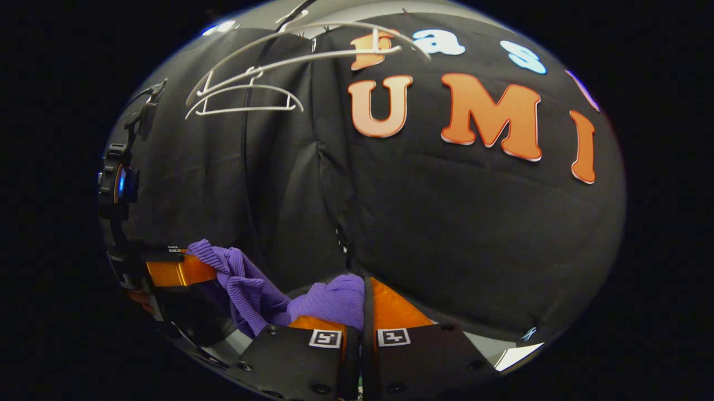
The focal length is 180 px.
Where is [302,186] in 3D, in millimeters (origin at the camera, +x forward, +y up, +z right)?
(1019, 124, -333)

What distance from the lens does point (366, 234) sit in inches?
39.97

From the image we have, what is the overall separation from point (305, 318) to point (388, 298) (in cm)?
5.5

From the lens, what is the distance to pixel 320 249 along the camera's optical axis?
1148mm

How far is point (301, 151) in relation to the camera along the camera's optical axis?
985 mm

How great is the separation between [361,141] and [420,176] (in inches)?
14.50

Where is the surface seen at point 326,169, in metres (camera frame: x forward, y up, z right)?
(1.072, 0.246, -0.195)

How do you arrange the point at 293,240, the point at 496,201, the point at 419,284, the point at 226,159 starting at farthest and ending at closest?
the point at 293,240
the point at 419,284
the point at 226,159
the point at 496,201

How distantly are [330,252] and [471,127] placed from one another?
1.16m

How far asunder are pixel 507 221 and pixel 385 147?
24.71 inches

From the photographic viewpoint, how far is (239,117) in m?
0.63

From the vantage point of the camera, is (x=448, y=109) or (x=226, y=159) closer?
(x=448, y=109)

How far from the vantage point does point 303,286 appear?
109.0 centimetres

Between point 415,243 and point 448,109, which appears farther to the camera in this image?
point 415,243

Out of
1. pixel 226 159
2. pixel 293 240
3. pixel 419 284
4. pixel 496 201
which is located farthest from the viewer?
pixel 293 240

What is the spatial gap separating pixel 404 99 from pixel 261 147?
74.4 centimetres

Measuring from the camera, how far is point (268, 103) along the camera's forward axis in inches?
27.55

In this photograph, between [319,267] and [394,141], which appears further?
[319,267]

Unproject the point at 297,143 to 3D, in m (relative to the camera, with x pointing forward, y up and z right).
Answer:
(0.954, 0.405, -0.356)

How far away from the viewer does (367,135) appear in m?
0.81

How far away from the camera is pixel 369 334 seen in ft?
0.22

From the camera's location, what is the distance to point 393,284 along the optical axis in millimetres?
972

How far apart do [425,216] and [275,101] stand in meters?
0.99
